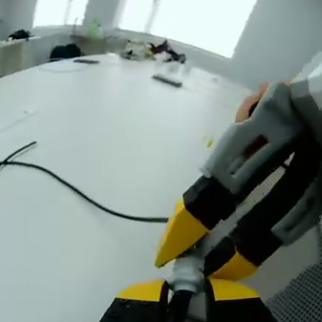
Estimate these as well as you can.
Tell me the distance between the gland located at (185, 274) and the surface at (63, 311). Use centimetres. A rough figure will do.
about 21 cm
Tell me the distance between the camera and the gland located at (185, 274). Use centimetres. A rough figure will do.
about 10 cm
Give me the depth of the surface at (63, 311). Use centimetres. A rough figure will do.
about 19 cm
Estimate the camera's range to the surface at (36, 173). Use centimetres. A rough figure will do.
about 36 cm
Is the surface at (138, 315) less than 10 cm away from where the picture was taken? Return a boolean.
true
